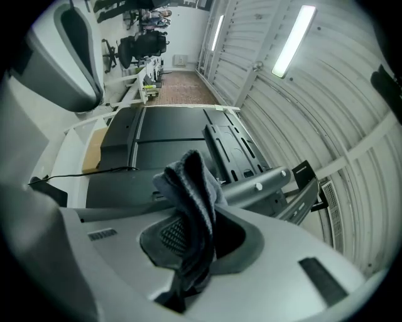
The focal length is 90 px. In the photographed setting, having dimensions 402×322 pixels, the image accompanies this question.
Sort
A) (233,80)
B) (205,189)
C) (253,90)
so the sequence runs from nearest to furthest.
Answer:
(205,189) → (253,90) → (233,80)

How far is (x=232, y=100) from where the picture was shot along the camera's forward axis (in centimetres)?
236.9

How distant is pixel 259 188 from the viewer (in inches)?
5.55

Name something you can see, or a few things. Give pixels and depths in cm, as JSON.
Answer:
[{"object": "grey column", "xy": [264, 183], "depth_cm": 15.5}, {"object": "cloth", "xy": [193, 195], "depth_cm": 7.8}]

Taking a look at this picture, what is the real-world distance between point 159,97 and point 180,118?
2.360m

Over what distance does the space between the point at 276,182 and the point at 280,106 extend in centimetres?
183.9

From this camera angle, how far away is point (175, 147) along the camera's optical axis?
31.6 centimetres

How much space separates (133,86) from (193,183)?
12.846ft

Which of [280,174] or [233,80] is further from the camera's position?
[233,80]

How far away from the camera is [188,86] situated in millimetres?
2778

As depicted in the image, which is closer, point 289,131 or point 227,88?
point 289,131

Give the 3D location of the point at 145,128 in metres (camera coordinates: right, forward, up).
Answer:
(-0.228, 0.332, 0.119)

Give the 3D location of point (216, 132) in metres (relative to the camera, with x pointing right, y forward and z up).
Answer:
(0.040, 0.278, 0.077)

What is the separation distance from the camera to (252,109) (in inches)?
72.12

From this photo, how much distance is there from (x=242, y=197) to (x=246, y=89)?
2485 millimetres

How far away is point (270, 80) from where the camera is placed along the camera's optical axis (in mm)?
1223

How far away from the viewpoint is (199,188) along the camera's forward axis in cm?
8.5

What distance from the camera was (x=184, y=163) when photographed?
82 mm
